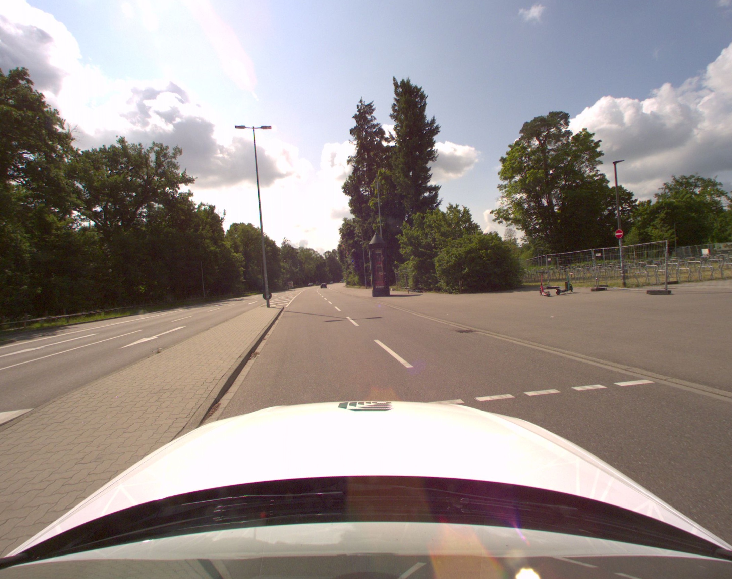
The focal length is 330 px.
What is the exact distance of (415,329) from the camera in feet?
33.6

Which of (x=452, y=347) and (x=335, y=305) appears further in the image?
(x=335, y=305)

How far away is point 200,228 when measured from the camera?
48.8m

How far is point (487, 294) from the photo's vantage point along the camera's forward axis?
1963cm

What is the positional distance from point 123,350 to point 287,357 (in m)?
5.66

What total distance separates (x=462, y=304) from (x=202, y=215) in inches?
1792

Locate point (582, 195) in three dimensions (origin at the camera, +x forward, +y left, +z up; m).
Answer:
(39.05, -25.94, 11.14)

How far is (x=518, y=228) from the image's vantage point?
51645 mm

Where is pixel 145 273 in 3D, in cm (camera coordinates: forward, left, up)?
(3925, 2702, 193)

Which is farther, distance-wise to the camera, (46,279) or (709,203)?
(709,203)

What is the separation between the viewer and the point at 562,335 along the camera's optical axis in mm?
7756

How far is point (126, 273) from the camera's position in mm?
36896

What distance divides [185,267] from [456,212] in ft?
148

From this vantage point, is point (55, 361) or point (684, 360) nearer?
point (684, 360)

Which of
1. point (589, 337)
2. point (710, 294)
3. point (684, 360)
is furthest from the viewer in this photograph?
point (710, 294)

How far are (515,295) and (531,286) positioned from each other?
18.9 feet

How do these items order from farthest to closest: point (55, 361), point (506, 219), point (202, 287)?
1. point (202, 287)
2. point (506, 219)
3. point (55, 361)

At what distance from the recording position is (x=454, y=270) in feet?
75.0

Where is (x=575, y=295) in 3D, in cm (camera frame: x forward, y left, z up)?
(1493, -952, -25)

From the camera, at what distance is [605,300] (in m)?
12.4

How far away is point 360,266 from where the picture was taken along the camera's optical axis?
63.3m

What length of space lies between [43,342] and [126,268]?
28.4 meters

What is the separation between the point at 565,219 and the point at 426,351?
42.2 metres
